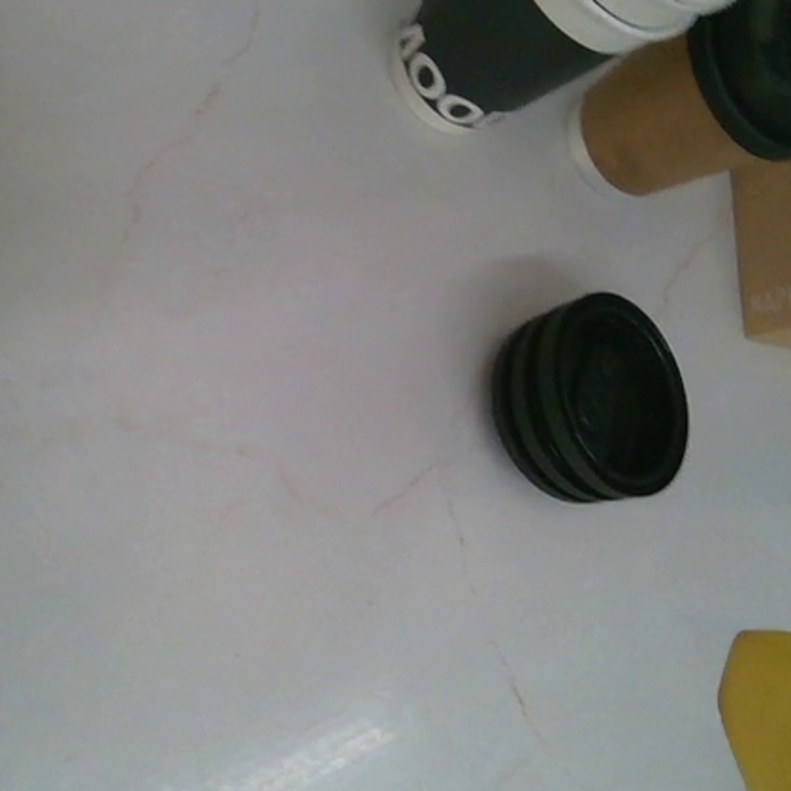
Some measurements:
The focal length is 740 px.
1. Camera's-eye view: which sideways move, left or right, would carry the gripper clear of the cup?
left
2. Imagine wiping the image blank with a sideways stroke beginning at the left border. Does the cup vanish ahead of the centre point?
no
